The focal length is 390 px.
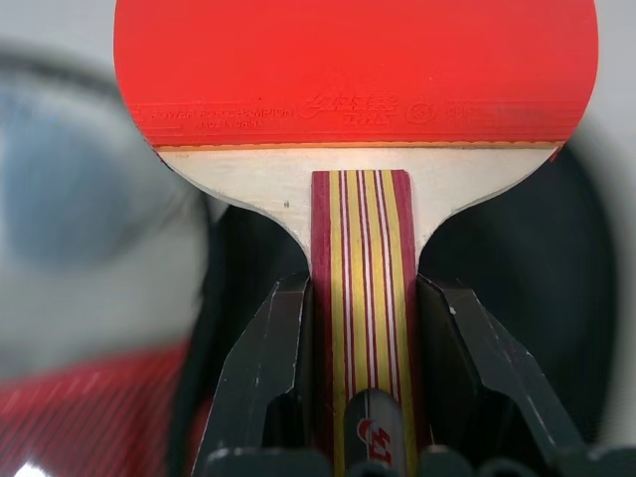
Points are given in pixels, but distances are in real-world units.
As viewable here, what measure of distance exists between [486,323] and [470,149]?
0.054 meters

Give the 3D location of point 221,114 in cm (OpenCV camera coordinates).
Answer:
(-2.5, -3.3, 10.5)

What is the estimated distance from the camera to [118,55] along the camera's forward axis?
4.19 inches

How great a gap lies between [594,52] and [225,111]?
102mm

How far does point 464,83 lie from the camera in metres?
0.104

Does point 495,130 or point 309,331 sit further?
point 495,130

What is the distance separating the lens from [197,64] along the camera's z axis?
0.104 meters

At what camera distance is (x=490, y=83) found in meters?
0.104

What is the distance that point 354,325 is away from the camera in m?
0.082

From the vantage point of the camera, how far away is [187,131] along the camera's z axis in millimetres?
105

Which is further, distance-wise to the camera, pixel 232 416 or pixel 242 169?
pixel 242 169

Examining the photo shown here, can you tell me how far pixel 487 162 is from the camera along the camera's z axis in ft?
0.344

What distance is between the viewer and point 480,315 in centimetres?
7.1

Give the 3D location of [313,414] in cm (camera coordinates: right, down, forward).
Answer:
(0.0, 3.4, 7.5)

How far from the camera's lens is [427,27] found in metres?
0.104

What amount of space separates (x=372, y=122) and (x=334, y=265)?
4.1cm

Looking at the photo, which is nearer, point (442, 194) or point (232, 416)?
point (232, 416)

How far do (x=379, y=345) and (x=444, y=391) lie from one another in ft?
0.051

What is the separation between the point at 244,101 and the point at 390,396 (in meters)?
0.080

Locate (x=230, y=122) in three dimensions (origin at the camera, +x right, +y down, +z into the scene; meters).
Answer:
(-0.022, -0.031, 0.105)

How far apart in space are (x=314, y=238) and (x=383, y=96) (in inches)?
1.69
